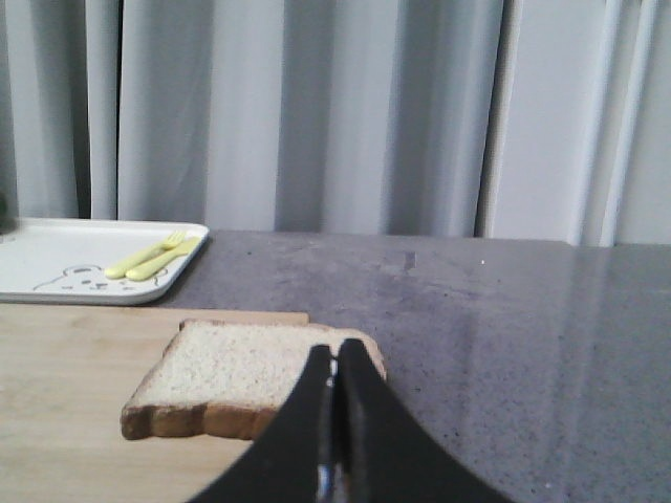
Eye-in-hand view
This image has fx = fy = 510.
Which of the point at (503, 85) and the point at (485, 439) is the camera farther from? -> The point at (503, 85).
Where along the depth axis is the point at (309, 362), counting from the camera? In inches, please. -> 4.0 inches.
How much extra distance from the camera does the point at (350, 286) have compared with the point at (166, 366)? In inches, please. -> 9.4 inches.
